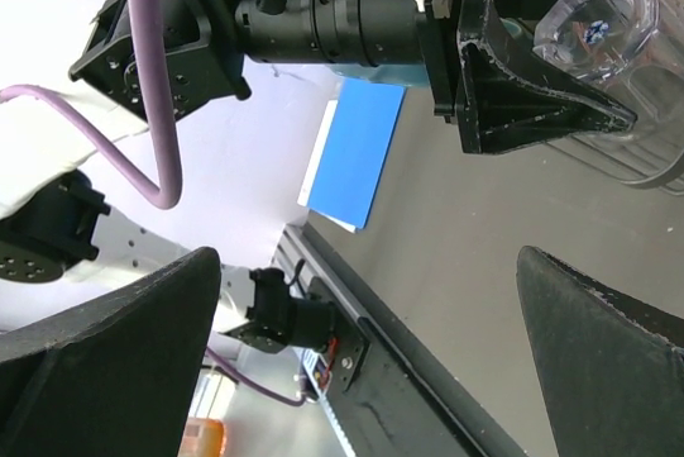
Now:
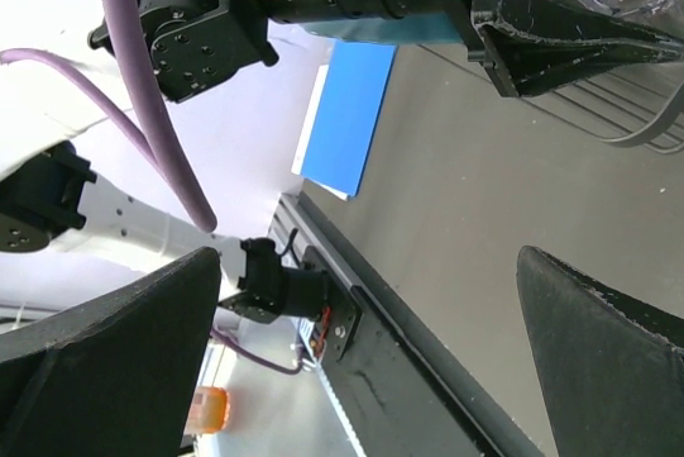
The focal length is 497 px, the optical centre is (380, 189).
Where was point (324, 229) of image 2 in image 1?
[329, 260]
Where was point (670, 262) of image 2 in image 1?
[680, 299]
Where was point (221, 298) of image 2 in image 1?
[230, 325]
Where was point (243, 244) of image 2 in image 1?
[252, 274]
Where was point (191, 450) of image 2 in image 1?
out of view
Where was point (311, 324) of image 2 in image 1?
[316, 356]
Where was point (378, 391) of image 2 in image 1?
[386, 424]
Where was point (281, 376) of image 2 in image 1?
[283, 408]
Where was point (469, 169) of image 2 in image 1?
[480, 204]
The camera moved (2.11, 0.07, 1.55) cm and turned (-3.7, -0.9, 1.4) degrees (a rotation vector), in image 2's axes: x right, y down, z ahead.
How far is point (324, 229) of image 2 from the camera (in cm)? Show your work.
Match in image 1: (329, 260)
Lens distortion: small
Corrected for the turn = (329, 260) rotated by (3.7, 0.9, -1.4) degrees = (339, 229)
Parallax in x = 339 - 324 = 15 px
Pixels from centre = 339 - 380 = -41 px
Depth = (focal length × move right - pixels from centre × move ahead) / parallax = (497 × 2.11 - (-41) × 1.55) / 15 = (1048.67 - (-63.55)) / 15 = 1112.22 / 15 = 74.1 cm
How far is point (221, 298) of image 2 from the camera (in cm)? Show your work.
Match in image 1: (230, 325)
Lens distortion: small
Corrected for the turn = (230, 325) rotated by (3.7, 0.9, -1.4) degrees = (244, 294)
Parallax in x = 244 - 221 = 23 px
Pixels from centre = 244 - 380 = -136 px
Depth = (focal length × move right - pixels from centre × move ahead) / parallax = (497 × 2.11 - (-136) × 1.55) / 23 = (1048.67 - (-210.8)) / 23 = 1259.47 / 23 = 54.8 cm
